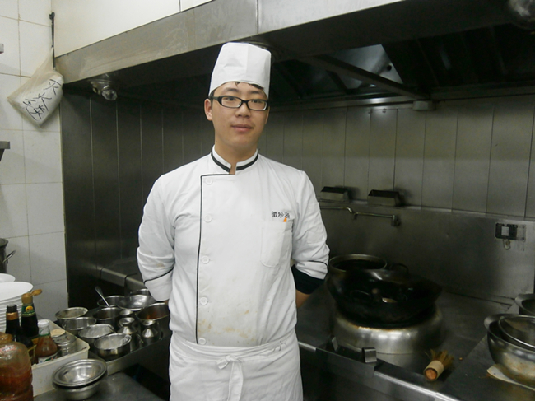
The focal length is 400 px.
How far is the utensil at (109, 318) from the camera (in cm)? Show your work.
Edge pixels: (92, 315), (121, 315)
Real span ≈ 12.2 cm
Span in the image = 121 - 92 = 29 px
Distance = focal length × real span / span in the image = 400 × 12.2 / 29 = 168.3 cm
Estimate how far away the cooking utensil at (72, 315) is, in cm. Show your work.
Edge pixels: (55, 322), (86, 308)
Real span ≈ 14.0 cm
Span in the image = √((86 - 55)² + (322 - 308)²) = 34 px
Distance = focal length × real span / span in the image = 400 × 14.0 / 34 = 164.7 cm
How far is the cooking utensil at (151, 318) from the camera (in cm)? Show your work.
Edge pixels: (153, 303), (153, 338)
Real span ≈ 13.8 cm
Span in the image = 338 - 303 = 35 px
Distance = focal length × real span / span in the image = 400 × 13.8 / 35 = 157.7 cm
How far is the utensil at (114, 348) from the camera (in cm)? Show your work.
Edge pixels: (94, 349), (131, 337)
Real span ≈ 12.7 cm
Span in the image = √((131 - 94)² + (349 - 337)²) = 39 px
Distance = focal length × real span / span in the image = 400 × 12.7 / 39 = 130.3 cm
